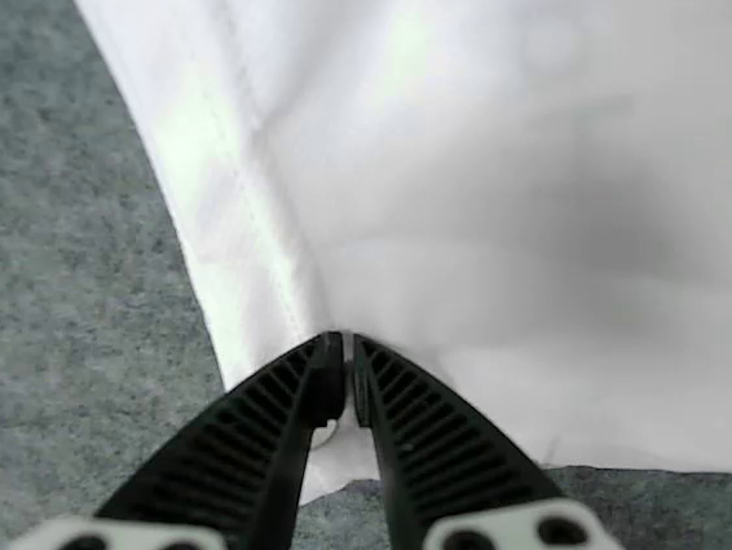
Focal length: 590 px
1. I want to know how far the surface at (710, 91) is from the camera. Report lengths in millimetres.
about 112mm
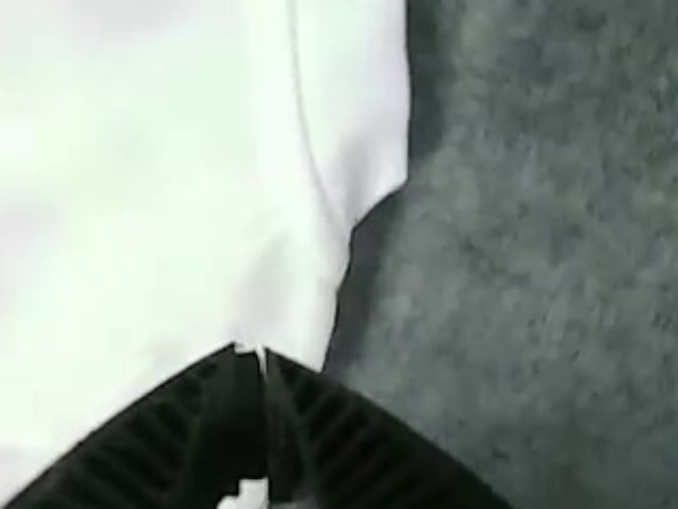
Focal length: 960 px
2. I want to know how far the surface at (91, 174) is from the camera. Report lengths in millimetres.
about 189mm
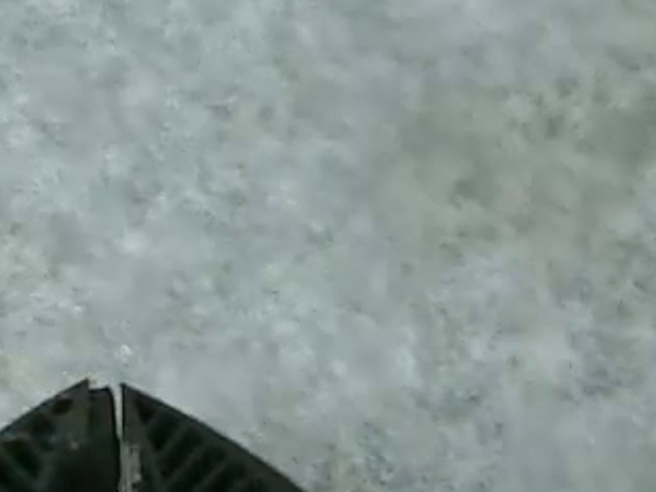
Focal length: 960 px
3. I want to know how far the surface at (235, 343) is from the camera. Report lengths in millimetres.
about 182mm
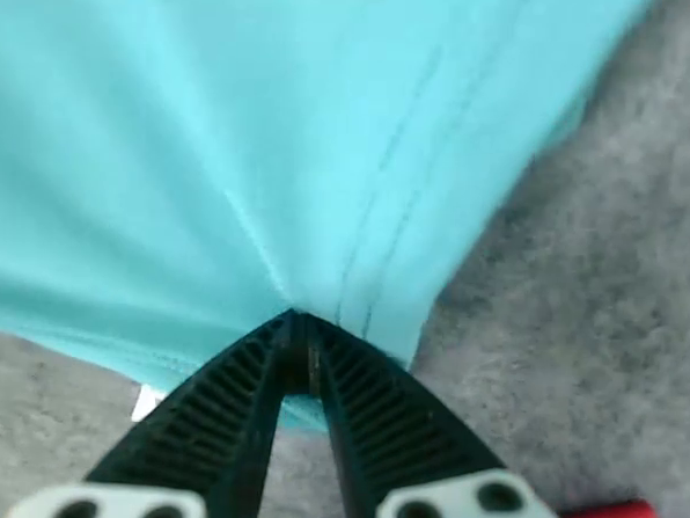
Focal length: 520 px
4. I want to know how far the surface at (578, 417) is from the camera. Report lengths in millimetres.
about 137mm
